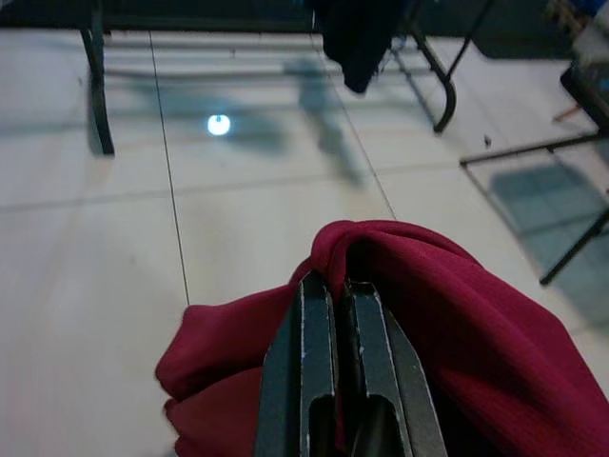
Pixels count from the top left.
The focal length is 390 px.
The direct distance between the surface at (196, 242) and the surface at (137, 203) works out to 7 inches.
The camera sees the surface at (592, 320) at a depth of 38 inches.
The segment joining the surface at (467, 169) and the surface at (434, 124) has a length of 8 inches.
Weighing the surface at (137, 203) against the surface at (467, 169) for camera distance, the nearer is the surface at (137, 203).
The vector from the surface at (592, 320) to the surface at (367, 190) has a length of 26 inches.
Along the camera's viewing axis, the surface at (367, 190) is 41 inches out.
